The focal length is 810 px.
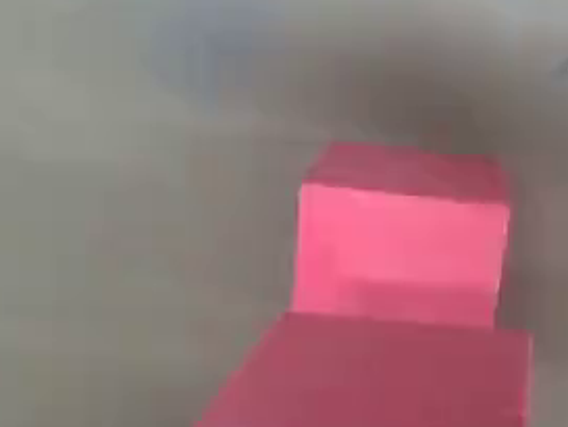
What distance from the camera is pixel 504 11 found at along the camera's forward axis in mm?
265

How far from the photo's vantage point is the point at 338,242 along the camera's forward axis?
0.780 ft

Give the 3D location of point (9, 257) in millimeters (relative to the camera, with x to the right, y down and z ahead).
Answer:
(-103, 17, 328)

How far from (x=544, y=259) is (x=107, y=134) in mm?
166

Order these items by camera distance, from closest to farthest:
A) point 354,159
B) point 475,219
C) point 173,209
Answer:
point 475,219 < point 354,159 < point 173,209

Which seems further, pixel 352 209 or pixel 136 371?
pixel 136 371

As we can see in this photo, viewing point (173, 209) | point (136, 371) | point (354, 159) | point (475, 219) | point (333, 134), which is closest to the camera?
point (475, 219)

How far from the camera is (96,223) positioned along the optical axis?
31.7 cm

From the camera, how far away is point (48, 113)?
0.308 metres

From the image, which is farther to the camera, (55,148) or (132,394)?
(132,394)

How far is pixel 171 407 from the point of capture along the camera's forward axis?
1.097 feet

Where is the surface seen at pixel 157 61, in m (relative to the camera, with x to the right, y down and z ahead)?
(-0.043, -0.053, 0.294)

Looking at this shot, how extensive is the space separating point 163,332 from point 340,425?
211 mm

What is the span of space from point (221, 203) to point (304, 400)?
179mm

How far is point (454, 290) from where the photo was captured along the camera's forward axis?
0.234 meters

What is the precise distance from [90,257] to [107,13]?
0.091m

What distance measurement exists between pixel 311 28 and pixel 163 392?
156 mm

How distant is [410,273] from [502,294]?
7.4 centimetres

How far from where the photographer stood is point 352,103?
285mm

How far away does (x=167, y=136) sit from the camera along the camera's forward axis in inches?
11.88

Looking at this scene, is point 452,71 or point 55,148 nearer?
point 452,71

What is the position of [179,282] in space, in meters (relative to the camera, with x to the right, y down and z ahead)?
(-0.038, 0.026, 0.317)

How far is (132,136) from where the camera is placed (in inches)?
11.98
